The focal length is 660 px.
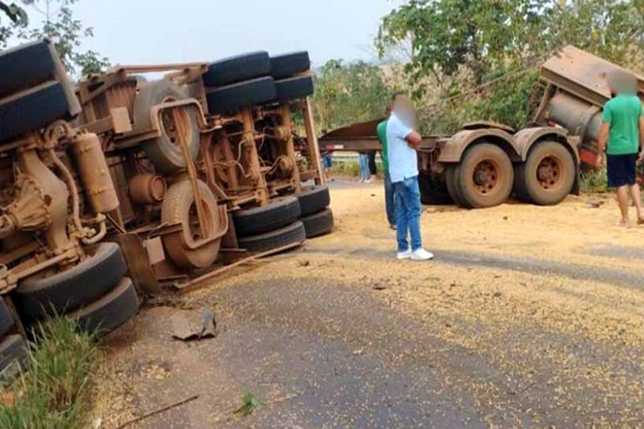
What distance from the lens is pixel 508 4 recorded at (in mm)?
14070

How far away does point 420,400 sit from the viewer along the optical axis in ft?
10.1

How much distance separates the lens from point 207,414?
3145mm

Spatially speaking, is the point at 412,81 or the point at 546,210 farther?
the point at 412,81

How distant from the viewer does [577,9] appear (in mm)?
14172

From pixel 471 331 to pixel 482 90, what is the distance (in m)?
10.9

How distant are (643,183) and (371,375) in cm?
777

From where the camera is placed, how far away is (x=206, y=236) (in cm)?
602

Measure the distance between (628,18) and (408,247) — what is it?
1053 cm

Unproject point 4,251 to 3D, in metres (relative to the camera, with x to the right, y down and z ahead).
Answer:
(-2.02, 0.23, 4.18)

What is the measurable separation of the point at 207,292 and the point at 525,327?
2682 millimetres

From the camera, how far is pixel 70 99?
4285 mm

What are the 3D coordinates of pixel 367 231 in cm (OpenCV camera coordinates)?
(57, 21, 826)

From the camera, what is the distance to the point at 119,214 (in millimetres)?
5414

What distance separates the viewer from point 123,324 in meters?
4.42

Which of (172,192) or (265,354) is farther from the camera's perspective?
(172,192)

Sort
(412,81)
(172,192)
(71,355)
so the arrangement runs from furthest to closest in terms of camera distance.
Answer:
(412,81), (172,192), (71,355)

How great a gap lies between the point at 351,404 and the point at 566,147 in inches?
294

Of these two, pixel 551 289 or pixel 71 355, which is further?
pixel 551 289

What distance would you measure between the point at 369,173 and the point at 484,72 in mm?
3560

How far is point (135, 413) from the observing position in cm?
323

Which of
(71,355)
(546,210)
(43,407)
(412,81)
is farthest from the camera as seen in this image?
(412,81)

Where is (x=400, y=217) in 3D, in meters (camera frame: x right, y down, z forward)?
(0.73, 0.03, 6.12)
